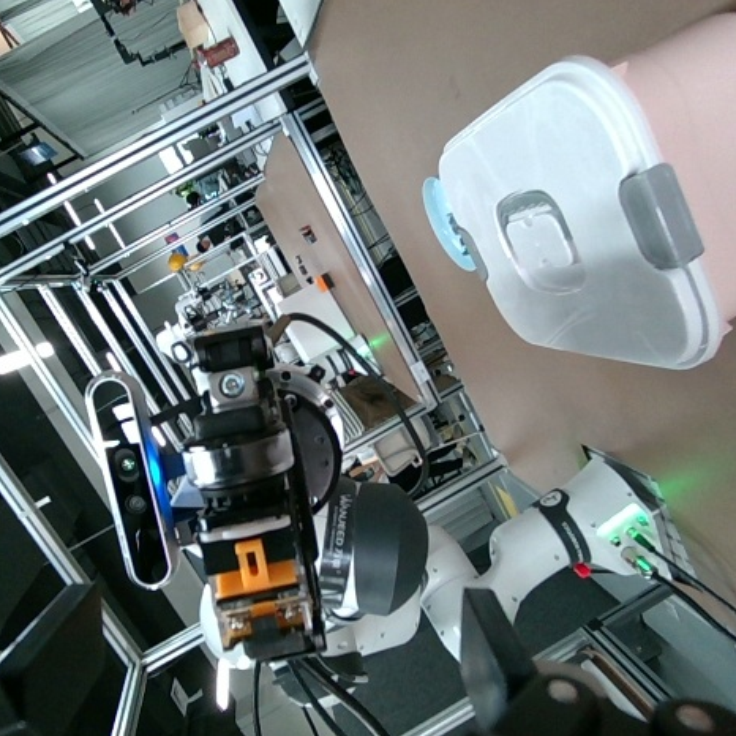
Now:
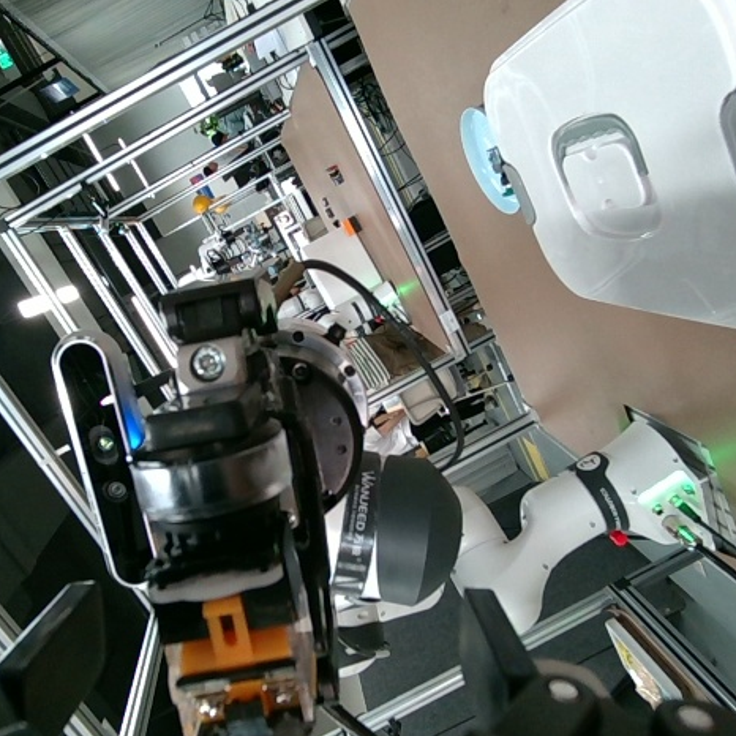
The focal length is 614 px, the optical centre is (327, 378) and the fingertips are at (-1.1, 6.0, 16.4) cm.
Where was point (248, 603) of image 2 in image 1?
[266, 542]
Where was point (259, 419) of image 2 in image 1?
[271, 420]
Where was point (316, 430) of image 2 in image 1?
[304, 447]
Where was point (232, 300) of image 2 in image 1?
[247, 341]
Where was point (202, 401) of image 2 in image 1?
[231, 409]
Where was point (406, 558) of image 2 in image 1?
[380, 570]
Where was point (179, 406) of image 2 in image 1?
[212, 412]
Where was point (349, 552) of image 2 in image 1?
[330, 566]
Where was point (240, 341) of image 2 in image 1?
[253, 371]
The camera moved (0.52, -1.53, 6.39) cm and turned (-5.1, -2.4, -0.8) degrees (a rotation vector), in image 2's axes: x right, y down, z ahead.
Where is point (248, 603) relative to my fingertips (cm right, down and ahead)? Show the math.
Same point in image 1: (266, 542)
Lens distortion: small
Corrected for the turn = (266, 542) rotated by (5.1, 2.4, 0.8) degrees = (291, 484)
Parallax in y = 484 - 603 = -119 px
Pixels from centre = 484 - 378 = 106 px
Depth = (focal length · move down - pixels from centre · move ahead) / parallax = (614 · (-1.53) - 106 · 6.39) / (-119) = (-939.42 - 677.34) / (-119) = -1616.76 / (-119) = 13.6 cm
Right of the camera = (x - centre x) · depth / focal length = (248 - 327) · 13.6 / 614 = -1.7 cm
Down from the camera = (y - centre y) · depth / focal length = (603 - 378) · 13.6 / 614 = 5.0 cm
From the fingertips = (right, down, depth) - fingertips = (-1.7, 5.0, 13.6) - (-1.1, 6.0, 16.4) = (-0.6, -1.0, -2.8) cm
Between the fingers? maybe
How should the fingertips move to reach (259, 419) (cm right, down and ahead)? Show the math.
Same point in image 1: (271, 420)
Lens distortion: small
Corrected for the turn = (271, 420) rotated by (5.1, 2.4, 0.8) degrees = (297, 365)
Parallax in y = 365 - 419 = -54 px
Pixels from centre = 365 - 378 = -13 px
Depth = (focal length · move down - pixels from centre · move ahead) / parallax = (614 · (-1.53) - (-13) · 6.39) / (-54) = (-939.42 - (-83.07)) / (-54) = -856.35 / (-54) = 15.9 cm
Right of the camera = (x - centre x) · depth / focal length = (259 - 327) · 15.9 / 614 = -1.8 cm
Down from the camera = (y - centre y) · depth / focal length = (419 - 378) · 15.9 / 614 = 1.1 cm
From the fingertips = (right, down, depth) - fingertips = (-1.8, 1.1, 15.9) - (-1.1, 6.0, 16.4) = (-0.7, -4.9, -0.5) cm
Between the fingers? no
